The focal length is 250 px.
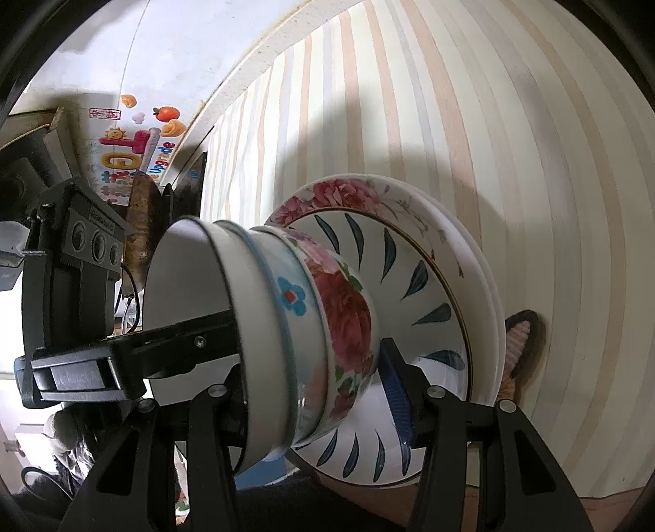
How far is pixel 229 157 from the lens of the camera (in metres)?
0.35

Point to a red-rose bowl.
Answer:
(348, 327)

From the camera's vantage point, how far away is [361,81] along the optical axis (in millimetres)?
169

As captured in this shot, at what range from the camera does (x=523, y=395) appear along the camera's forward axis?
0.10 metres

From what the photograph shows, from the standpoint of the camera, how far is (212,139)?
425 millimetres

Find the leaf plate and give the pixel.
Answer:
(426, 295)

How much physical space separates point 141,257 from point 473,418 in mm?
545

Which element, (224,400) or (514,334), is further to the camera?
(514,334)

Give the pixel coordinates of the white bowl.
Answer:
(184,278)

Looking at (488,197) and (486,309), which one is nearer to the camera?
(486,309)

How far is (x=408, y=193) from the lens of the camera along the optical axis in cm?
10.7

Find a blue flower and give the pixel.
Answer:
(298, 305)

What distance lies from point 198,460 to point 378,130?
21.0 centimetres

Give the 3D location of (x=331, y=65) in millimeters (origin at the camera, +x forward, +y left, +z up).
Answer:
(191, -7, 219)

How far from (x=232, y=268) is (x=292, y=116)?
23.8 cm

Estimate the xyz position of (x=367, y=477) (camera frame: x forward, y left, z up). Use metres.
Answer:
(0.133, -0.029, -0.140)

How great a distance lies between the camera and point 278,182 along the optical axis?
252 millimetres

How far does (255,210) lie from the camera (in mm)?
283

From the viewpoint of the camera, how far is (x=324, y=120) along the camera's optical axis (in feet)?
0.66

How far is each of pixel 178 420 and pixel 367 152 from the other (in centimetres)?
19.7
